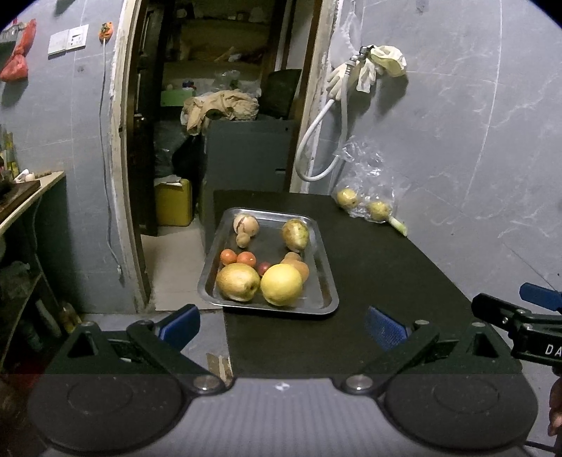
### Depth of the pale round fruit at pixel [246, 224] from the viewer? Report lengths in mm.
497mm

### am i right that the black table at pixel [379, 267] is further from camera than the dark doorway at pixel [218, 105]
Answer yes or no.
no

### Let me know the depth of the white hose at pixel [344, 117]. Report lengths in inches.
31.1in

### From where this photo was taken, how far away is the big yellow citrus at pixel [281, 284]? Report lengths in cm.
33.5cm

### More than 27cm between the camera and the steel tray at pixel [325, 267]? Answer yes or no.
yes

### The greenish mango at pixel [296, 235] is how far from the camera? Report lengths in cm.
47.7cm

